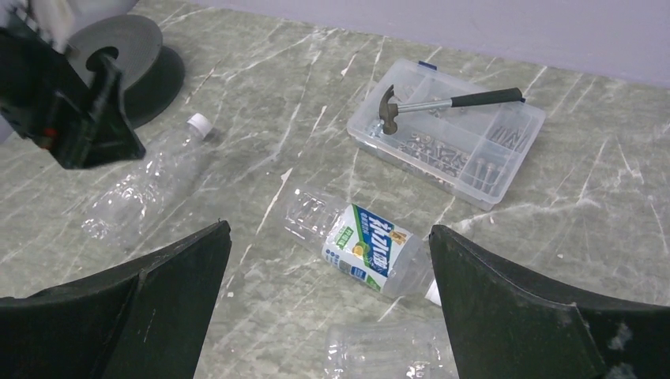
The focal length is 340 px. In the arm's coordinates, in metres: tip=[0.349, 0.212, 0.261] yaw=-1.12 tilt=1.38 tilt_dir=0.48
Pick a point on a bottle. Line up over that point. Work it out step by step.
Bottle: at (375, 252)
Going straight down, the gripper lands at: (375, 316)
Offset right in the picture: about 0.008 m
Offset up in the picture: about 0.049 m
Picture right, in the arm's axes = (cos(yaw), sin(yaw)) = (cos(-1.12), sin(-1.12)) = (0.436, -0.900)
Picture up, in the arm's axes = (-sin(yaw), cos(yaw)) = (0.900, 0.436)
Move = offset right * picture right + offset up * picture up = 0.008 * (0.436, -0.900) + 0.049 * (0.900, 0.436) = (0.048, 0.014) m
New position = tip + move = (0.349, 0.212) + (0.048, 0.014) = (0.397, 0.226) m
Distance to move = sqrt(0.048^2 + 0.014^2) = 0.050 m
Lined up already (within 0.02 m)? 0.050 >= 0.02, so no
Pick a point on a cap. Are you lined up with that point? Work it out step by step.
Cap: at (198, 121)
Going straight down, the gripper lands at: (375, 316)
Offset right in the picture: about -0.254 m
Offset up in the picture: about 0.281 m
Picture right, in the arm's axes = (cos(yaw), sin(yaw)) = (cos(-1.12), sin(-1.12)) = (0.436, -0.900)
Picture up, in the arm's axes = (-sin(yaw), cos(yaw)) = (0.900, 0.436)
Move = offset right * picture right + offset up * picture up = -0.254 * (0.436, -0.900) + 0.281 * (0.900, 0.436) = (0.142, 0.351) m
New position = tip + move = (0.349, 0.212) + (0.142, 0.351) = (0.491, 0.563) m
Distance to move = sqrt(0.142^2 + 0.351^2) = 0.379 m
Lined up (within 0.02 m)? 0.379 >= 0.02, so no
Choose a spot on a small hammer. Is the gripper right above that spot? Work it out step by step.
Small hammer: at (508, 95)
Going straight down, the gripper lands at: (375, 316)
Offset right in the picture: about 0.173 m
Offset up in the picture: about 0.235 m
Picture right, in the arm's axes = (cos(yaw), sin(yaw)) = (cos(-1.12), sin(-1.12)) = (0.436, -0.900)
Picture up, in the arm's axes = (-sin(yaw), cos(yaw)) = (0.900, 0.436)
Move = offset right * picture right + offset up * picture up = 0.173 * (0.436, -0.900) + 0.235 * (0.900, 0.436) = (0.287, -0.053) m
New position = tip + move = (0.349, 0.212) + (0.287, -0.053) = (0.636, 0.159) m
Distance to move = sqrt(0.287^2 + (-0.053)^2) = 0.292 m
Lined up (within 0.02 m)? 0.292 >= 0.02, so no
